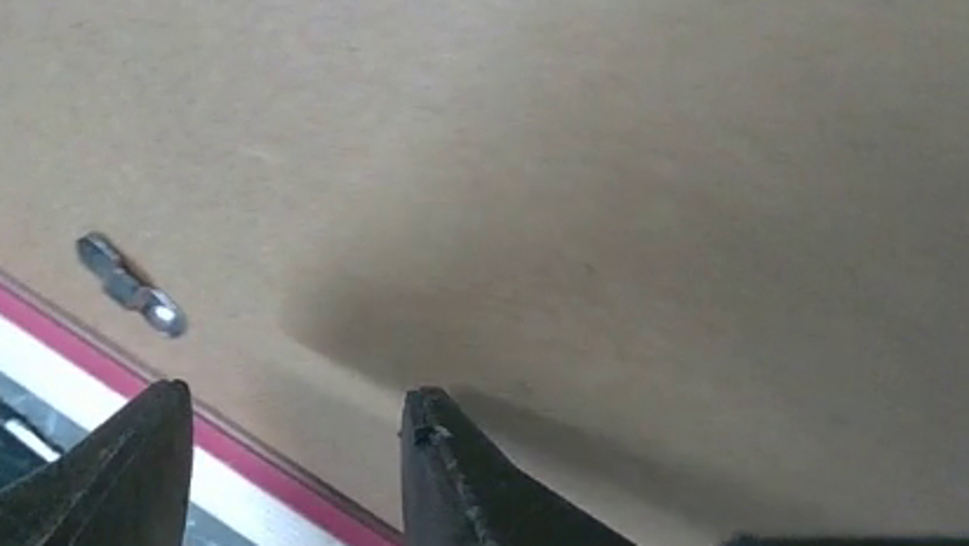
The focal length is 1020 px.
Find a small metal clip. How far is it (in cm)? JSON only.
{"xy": [139, 297], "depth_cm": 17.9}
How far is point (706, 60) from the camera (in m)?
0.116
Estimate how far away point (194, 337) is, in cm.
17.8
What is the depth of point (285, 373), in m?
0.172
